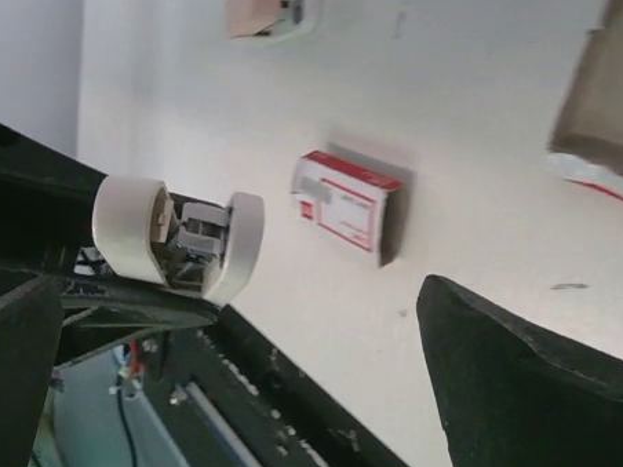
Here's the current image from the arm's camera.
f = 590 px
**Question:** What's the camera depth reading for point column 272, row 263 in metres?
**Answer:** 0.376 m

**Question:** In this picture, how far from the camera is point column 295, row 172 in metres?
**Answer:** 0.319 m

**Question:** Point column 608, row 80 is it farther from camera than point column 79, row 62? Return a boolean.
**Answer:** false

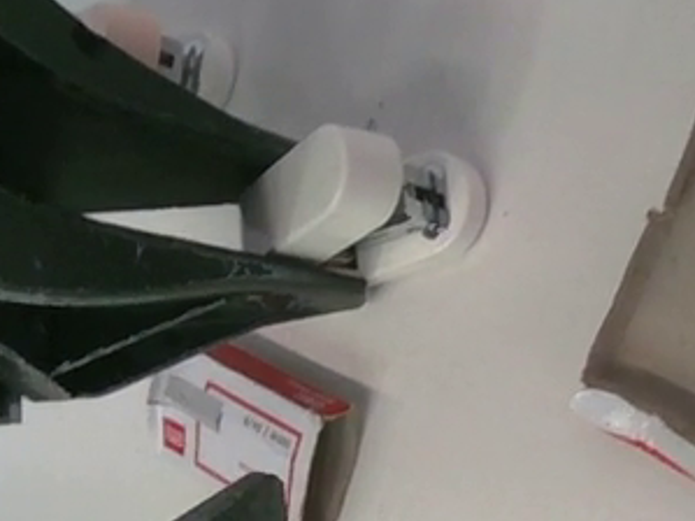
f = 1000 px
**Question:** What's the camera depth reading for point column 559, row 159 in metres?
**Answer:** 0.239 m

**Question:** In this picture, how far from the camera is point column 201, row 491 in metres?
**Answer:** 0.315 m

